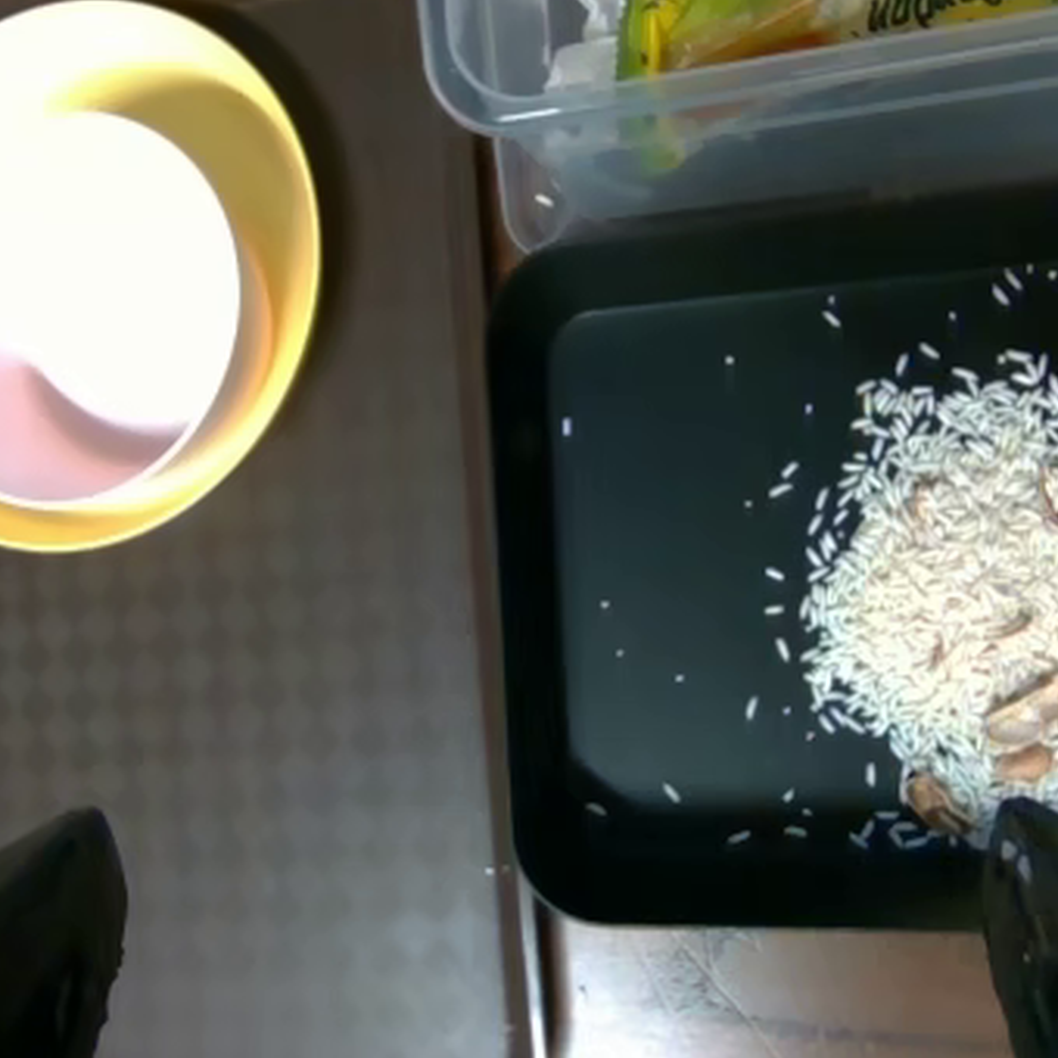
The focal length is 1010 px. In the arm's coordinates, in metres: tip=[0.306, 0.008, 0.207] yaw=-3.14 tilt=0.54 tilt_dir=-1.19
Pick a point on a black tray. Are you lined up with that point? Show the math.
Black tray: at (670, 346)
Where the gripper would land: (687, 690)
Gap right in the picture ≈ -0.005 m
Gap up in the picture ≈ 0.104 m
Picture right, in the arm's axes = (cos(yaw), sin(yaw)) = (cos(-3.14), sin(-3.14)) = (-1.000, -0.002)
Picture up, in the arm's axes = (-sin(yaw), cos(yaw)) = (0.002, -1.000)
Move = gap right × picture right + gap up × picture up = -0.005 × (-1.000, -0.002) + 0.104 × (0.002, -1.000) = (0.005, -0.104) m
New position = tip + move = (0.306, 0.008) + (0.005, -0.104) = (0.311, -0.096) m
Distance to move = √(0.005² + (-0.104)²) = 0.104 m
Lined up (within 0.02 m)? 0.104 ≥ 0.02, so no
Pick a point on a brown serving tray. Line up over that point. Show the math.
Brown serving tray: at (219, 679)
Where the gripper would land: (687, 690)
Gap right in the picture ≈ -0.155 m
Gap up in the picture ≈ -0.001 m
Picture right, in the arm's axes = (cos(yaw), sin(yaw)) = (cos(-3.14), sin(-3.14)) = (-1.000, -0.002)
Picture up, in the arm's axes = (-sin(yaw), cos(yaw)) = (0.002, -1.000)
Move = gap right × picture right + gap up × picture up = -0.155 × (-1.000, -0.002) + (-0.001) × (0.002, -1.000) = (0.155, 0.001) m
New position = tip + move = (0.306, 0.008) + (0.155, 0.001) = (0.461, 0.009) m
Distance to move = √(0.155² + 0.001²) = 0.155 m
Lined up already (within 0.02 m)? 0.155 ≥ 0.02, so no
